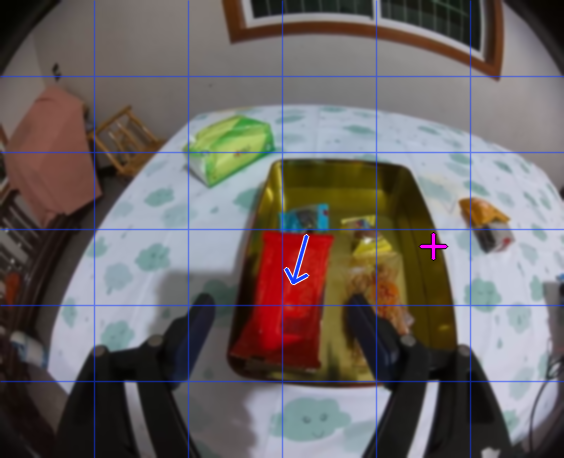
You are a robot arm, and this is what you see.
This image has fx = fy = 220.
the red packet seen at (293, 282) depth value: 16.0 cm.
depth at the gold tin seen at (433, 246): 17.0 cm.
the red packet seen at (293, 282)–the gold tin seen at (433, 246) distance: 14.0 cm.
